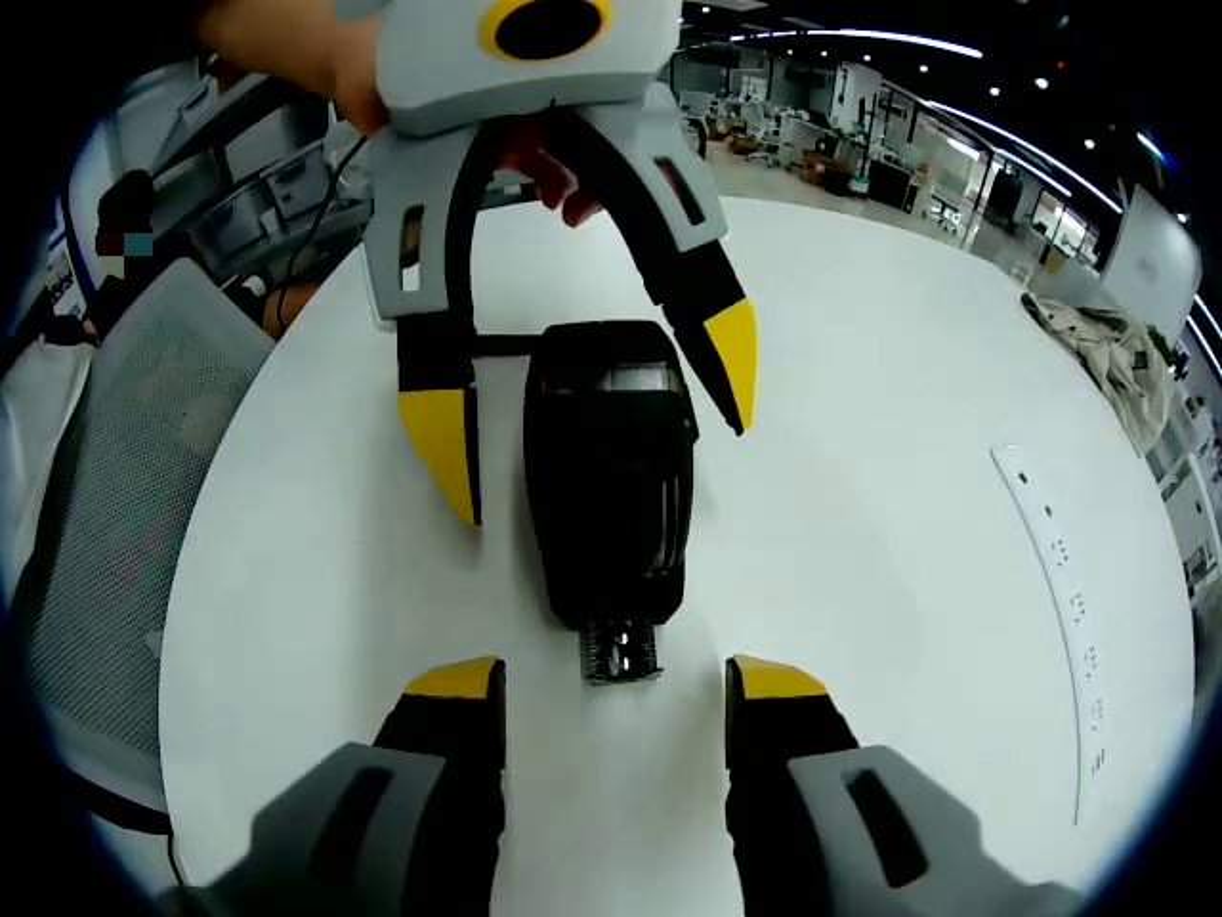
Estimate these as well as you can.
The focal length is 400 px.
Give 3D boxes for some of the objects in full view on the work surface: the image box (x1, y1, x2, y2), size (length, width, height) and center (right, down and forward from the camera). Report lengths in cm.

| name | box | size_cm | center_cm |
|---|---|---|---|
| black electronic device | [523, 321, 699, 684] | [8.7, 4.1, 8.4] | [0.0, 2.0, 12.1] |

